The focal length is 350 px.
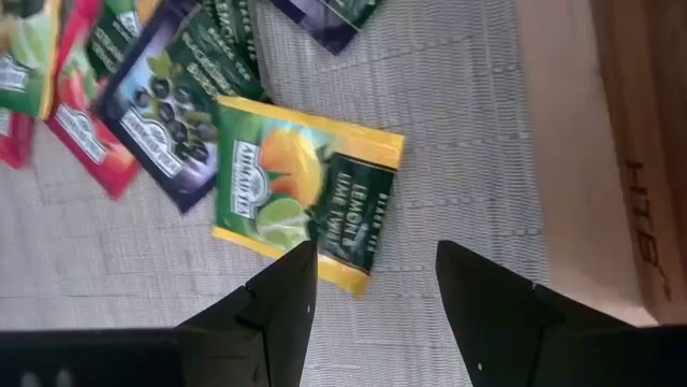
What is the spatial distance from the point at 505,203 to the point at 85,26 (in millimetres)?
197

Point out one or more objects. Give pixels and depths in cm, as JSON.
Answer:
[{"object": "yellow lemon sachet", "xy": [306, 204], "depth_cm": 13.4}]

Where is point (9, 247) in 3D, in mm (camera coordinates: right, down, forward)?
(-203, 31, 205)

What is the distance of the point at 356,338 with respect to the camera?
13.8cm

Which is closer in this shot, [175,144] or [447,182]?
[447,182]

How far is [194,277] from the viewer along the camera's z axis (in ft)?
0.528

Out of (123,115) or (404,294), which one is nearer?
(404,294)

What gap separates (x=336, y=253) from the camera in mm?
133

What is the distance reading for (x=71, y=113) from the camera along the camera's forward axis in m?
0.171

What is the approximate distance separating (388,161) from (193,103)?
0.284 ft

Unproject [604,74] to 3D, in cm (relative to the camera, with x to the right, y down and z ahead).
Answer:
(7.5, -3.6, 10.2)

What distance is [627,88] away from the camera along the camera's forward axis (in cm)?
9.9

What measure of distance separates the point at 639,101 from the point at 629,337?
0.282ft

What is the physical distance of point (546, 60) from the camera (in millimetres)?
107

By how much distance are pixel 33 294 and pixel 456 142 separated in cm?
25.0

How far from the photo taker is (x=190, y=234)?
6.24 inches

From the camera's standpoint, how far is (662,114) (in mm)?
96

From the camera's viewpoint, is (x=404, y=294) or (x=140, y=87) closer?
(x=404, y=294)
